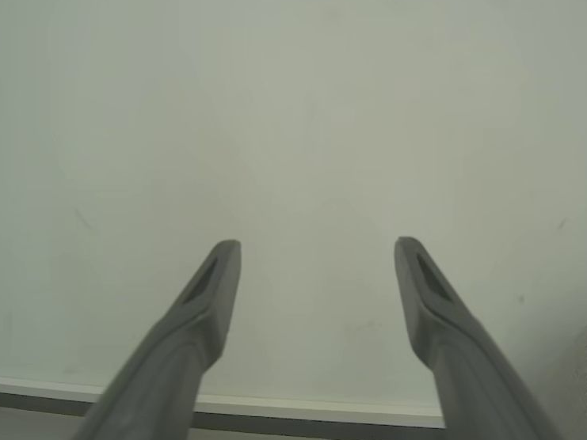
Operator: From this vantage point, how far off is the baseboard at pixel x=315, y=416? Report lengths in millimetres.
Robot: Close to 564 mm.
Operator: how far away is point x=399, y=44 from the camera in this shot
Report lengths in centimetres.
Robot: Depth: 34.9 cm.
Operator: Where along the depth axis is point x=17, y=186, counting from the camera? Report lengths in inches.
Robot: Approximately 20.6 in.
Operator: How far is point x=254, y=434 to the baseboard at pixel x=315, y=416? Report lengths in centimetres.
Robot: My estimate is 11.5 cm.
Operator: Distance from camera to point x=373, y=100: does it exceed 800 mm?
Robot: No.
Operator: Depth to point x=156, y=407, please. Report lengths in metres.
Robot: 0.072 m from the camera.
